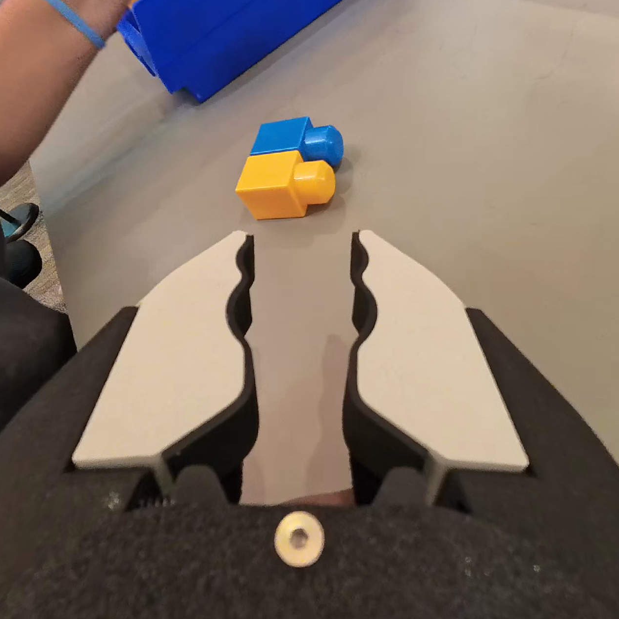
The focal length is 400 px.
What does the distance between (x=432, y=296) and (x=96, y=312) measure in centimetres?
27.0

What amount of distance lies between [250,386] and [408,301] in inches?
1.70

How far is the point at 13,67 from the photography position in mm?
325

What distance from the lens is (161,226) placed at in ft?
1.023

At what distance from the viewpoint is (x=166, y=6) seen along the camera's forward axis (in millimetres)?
296

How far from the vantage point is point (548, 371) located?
17.3 centimetres

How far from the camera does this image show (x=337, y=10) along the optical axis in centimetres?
36.7

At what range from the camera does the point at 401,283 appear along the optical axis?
0.333 feet

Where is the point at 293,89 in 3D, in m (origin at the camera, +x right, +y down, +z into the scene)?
(-0.013, -0.199, 0.332)

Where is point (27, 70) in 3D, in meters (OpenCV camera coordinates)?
(-0.254, -0.217, 0.330)

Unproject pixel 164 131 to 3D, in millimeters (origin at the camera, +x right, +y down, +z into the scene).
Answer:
(-146, -182, 378)

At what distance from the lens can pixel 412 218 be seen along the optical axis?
23.0cm

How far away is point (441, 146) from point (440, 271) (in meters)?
0.094

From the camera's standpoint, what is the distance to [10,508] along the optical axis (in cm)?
5.9

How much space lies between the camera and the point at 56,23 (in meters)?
0.315

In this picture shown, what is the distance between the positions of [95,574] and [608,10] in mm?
377
